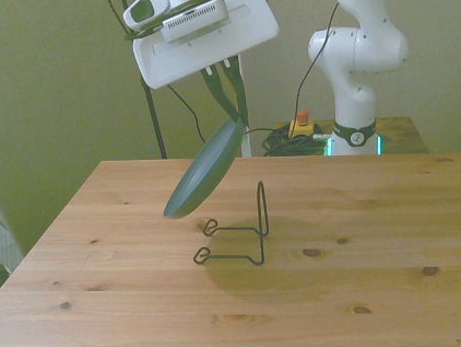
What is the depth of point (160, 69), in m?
0.58
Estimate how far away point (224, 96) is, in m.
0.61
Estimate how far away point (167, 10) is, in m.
0.55
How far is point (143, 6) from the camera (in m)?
0.55
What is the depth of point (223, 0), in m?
0.57
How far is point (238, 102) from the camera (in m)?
0.61
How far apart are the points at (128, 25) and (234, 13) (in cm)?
13.9
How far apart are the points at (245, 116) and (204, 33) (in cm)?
12.4
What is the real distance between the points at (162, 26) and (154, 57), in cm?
4.2
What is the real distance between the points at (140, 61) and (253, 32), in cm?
15.9
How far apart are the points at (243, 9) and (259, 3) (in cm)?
2.3
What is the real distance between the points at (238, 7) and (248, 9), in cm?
1.3
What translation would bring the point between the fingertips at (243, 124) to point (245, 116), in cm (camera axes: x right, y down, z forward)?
0.5, -0.9, -1.4
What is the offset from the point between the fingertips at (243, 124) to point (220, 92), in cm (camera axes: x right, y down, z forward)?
-3.0, -4.1, -2.6
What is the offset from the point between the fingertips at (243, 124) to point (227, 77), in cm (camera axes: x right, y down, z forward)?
-1.8, -6.2, -3.1
